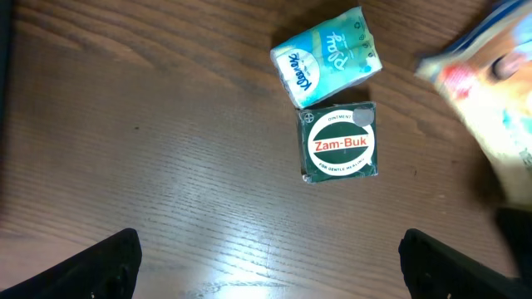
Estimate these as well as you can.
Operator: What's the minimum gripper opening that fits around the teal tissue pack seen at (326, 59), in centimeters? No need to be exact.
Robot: Roughly 5 cm
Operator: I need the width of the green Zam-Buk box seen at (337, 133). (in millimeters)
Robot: Roughly 63 mm
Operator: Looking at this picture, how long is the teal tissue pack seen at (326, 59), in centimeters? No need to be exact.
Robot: Roughly 8 cm
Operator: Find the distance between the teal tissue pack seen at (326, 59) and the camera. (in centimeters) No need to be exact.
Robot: Roughly 20 cm
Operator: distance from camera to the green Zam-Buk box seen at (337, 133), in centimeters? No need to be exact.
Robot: Roughly 22 cm
